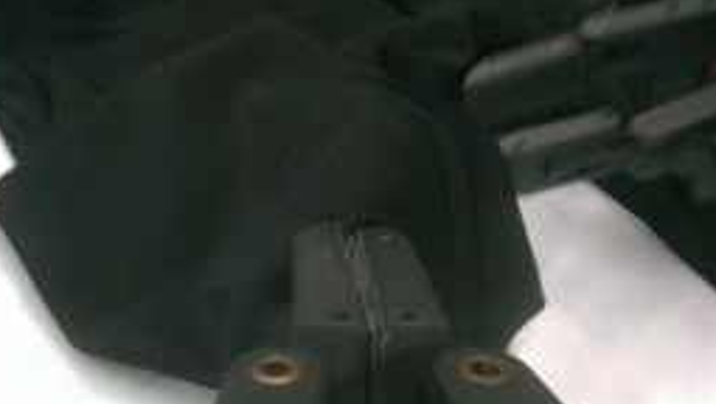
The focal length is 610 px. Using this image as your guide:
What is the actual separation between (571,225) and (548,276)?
0.112 feet

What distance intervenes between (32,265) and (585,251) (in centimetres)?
20.8

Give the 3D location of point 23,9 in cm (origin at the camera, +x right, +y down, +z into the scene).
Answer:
(-11.7, -6.8, 20.4)

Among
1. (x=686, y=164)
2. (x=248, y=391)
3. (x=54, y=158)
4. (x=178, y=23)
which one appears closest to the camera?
(x=248, y=391)

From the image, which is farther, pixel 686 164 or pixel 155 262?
pixel 686 164

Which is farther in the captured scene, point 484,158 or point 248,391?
point 484,158

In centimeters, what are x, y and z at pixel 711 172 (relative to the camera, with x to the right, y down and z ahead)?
(10.5, -0.8, 19.6)

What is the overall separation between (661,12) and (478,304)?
0.122 m

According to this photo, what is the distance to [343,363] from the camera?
0.079m

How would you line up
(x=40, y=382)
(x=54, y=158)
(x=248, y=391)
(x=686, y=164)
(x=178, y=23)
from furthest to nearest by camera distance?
(x=178, y=23)
(x=686, y=164)
(x=54, y=158)
(x=40, y=382)
(x=248, y=391)

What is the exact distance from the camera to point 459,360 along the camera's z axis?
0.244 feet

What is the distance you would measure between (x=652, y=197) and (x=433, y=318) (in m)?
0.240

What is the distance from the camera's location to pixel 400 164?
0.510 feet

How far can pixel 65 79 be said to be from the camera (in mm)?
204

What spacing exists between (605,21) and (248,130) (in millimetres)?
125

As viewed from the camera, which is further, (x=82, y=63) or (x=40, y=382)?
(x=82, y=63)

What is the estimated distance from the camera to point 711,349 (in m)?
0.252

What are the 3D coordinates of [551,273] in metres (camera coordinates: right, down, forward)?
(0.073, 0.028, 0.243)

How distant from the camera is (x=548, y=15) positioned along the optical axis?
0.367 metres

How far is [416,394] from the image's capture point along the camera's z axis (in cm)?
7.8

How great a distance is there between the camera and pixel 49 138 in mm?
174

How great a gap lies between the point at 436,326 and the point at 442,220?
76 millimetres

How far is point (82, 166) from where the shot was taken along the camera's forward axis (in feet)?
0.558
